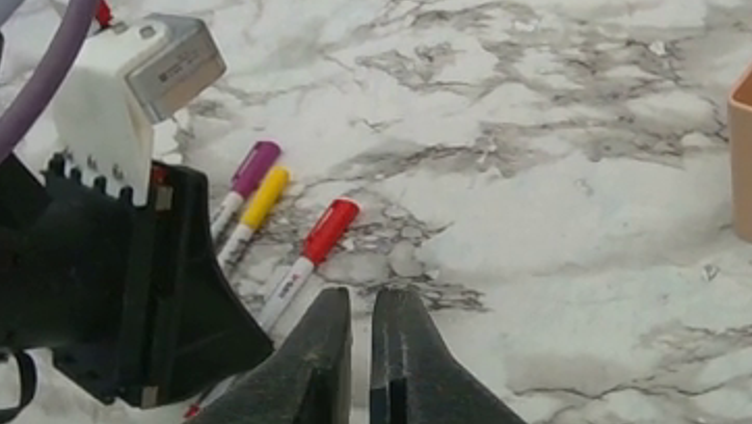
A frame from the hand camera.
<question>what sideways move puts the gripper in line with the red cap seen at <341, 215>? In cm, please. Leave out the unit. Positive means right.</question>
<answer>-2.3</answer>
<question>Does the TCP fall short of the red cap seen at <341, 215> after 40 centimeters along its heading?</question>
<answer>No.</answer>
